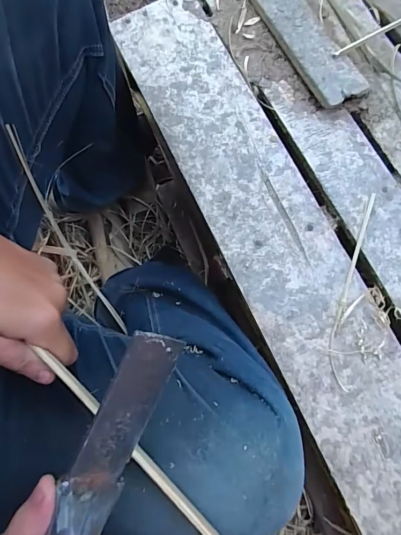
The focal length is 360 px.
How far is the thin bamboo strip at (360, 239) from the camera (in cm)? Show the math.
Endpoints: (371, 194), (332, 341)
Physical span ≈ 15.8 cm
Span in the image = √((371 - 332)² + (341 - 194)²) = 152 px
Depth = focal length · physical span / span in the image = 360 · 15.8 / 152 = 37.4 cm
